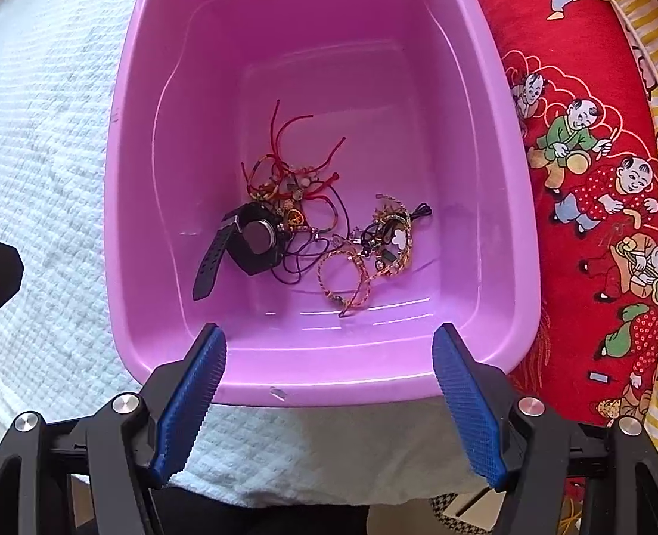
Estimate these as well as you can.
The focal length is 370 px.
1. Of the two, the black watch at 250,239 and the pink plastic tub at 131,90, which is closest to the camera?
the pink plastic tub
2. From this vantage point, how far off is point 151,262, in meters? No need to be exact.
about 0.24 meters
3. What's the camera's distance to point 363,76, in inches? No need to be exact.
about 15 inches
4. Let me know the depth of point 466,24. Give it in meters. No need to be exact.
about 0.18 meters
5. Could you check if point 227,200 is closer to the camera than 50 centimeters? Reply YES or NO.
YES
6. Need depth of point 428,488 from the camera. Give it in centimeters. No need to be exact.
about 35 centimeters
